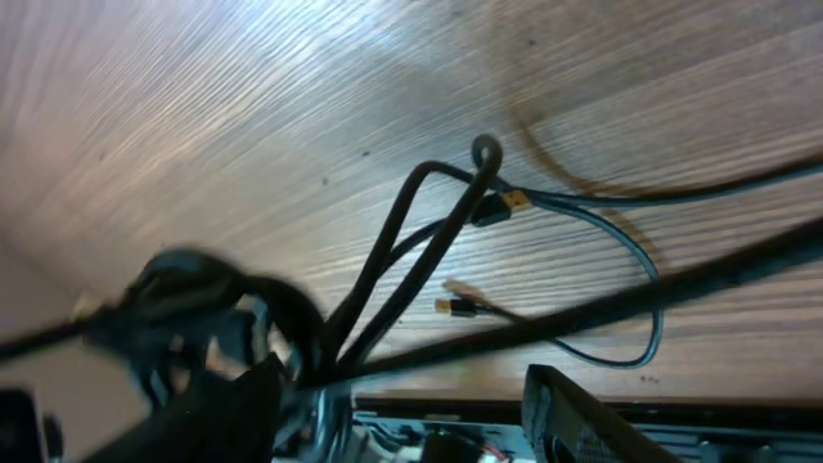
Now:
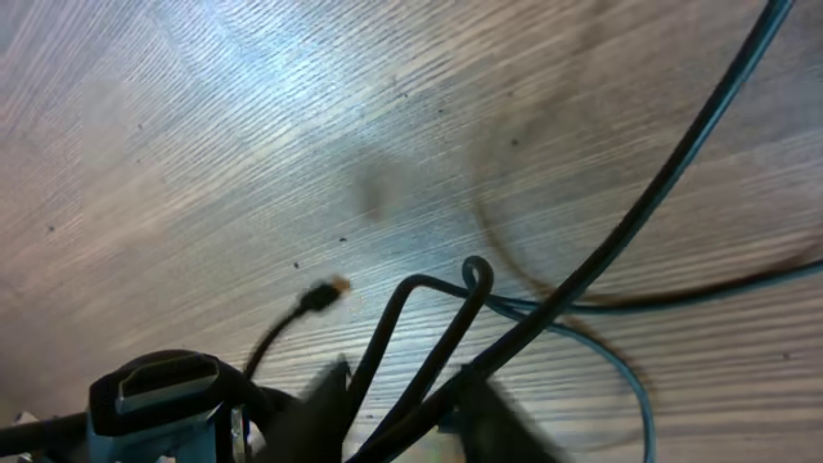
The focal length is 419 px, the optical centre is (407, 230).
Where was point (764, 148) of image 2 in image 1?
[803, 31]
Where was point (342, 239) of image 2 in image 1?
[365, 153]
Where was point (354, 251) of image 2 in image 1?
[376, 165]
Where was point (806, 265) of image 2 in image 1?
out of view
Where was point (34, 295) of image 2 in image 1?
[97, 219]
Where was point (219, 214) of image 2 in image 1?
[249, 133]
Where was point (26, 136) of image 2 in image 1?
[67, 67]
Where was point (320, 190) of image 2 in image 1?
[342, 105]
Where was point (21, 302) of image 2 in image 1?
[87, 226]
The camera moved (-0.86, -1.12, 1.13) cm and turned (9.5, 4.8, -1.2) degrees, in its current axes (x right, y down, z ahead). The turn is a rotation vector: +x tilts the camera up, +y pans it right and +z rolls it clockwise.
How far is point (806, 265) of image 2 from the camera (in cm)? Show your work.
Same point in image 1: out of view, so can't triangulate
Depth ≈ 19.0 cm
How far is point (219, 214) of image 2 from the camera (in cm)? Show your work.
Same point in image 1: (249, 133)
Lens distortion: small
With the camera's turn undone = (249, 133) rotated by (-9.5, -4.8, 1.2) degrees = (213, 198)
Shift in y = 198 - 214 = -16 px
Pixels from centre = 198 - 230 = -32 px
Depth = (focal length · move down - pixels from centre · move ahead) / shift = (419 · (-1.12) - (-32) · 1.13) / (-16) = (-469.28 - (-36.16)) / (-16) = -433.12 / (-16) = 27.1 cm
